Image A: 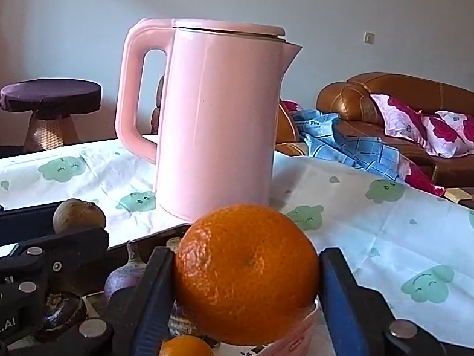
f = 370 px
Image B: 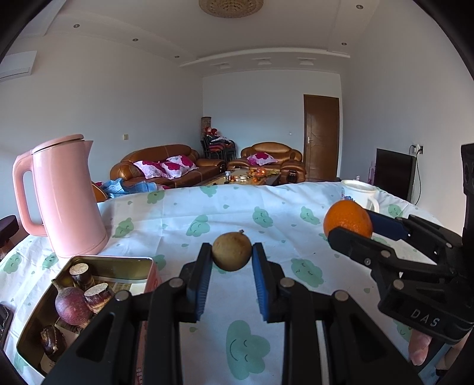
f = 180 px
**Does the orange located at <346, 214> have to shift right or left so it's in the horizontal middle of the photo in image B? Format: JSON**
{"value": "left"}

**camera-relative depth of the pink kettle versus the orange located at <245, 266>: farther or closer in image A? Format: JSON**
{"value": "farther"}

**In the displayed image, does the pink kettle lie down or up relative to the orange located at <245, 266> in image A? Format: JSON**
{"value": "up"}

